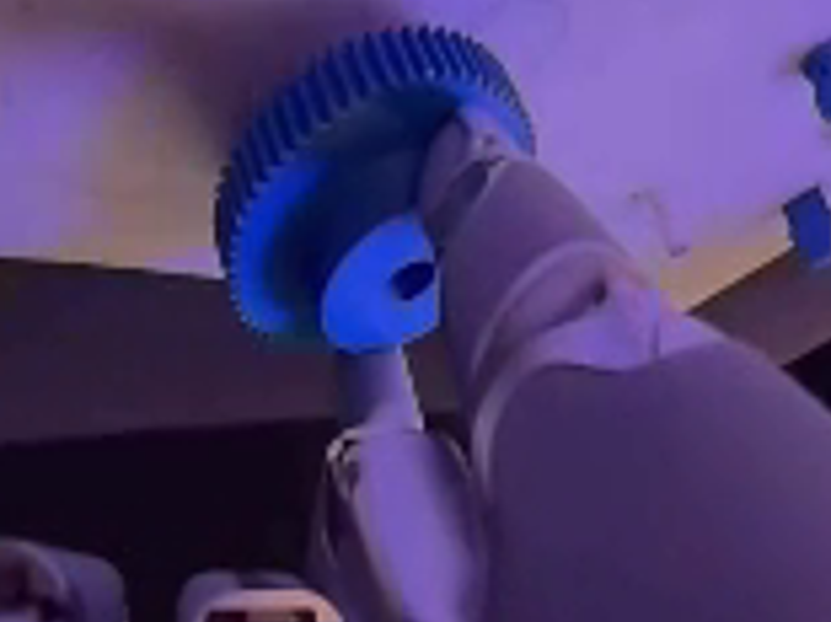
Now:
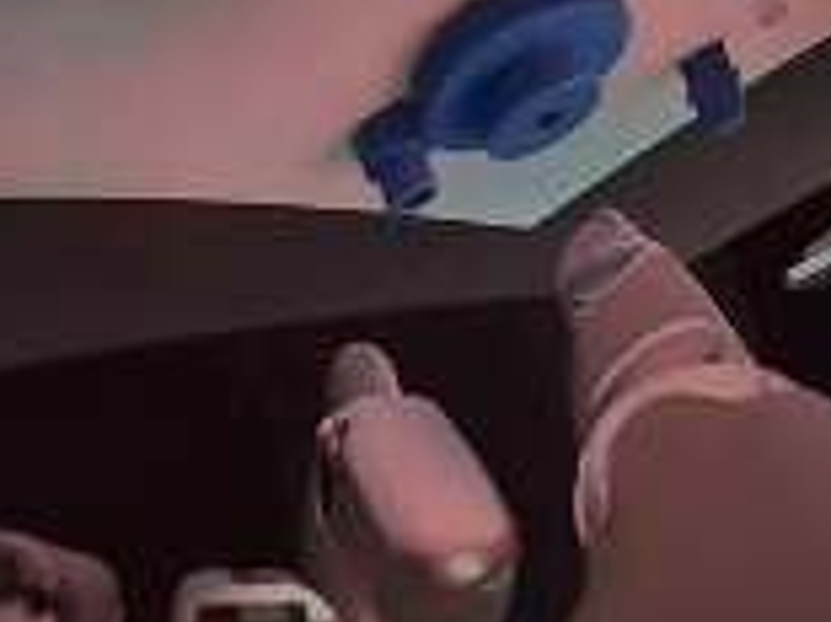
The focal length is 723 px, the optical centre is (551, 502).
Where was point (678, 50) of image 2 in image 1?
[783, 195]
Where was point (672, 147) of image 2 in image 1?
[770, 274]
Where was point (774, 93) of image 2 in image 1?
out of view
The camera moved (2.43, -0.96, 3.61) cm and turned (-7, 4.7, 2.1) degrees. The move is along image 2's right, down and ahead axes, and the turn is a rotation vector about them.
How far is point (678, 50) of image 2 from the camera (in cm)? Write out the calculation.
Match in image 1: (783, 195)
Lens distortion: too large to triangulate
Depth ~ 23.0 cm
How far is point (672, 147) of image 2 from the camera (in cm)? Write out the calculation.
Match in image 1: (770, 274)
Lens distortion: too large to triangulate
Depth ~ 34.2 cm
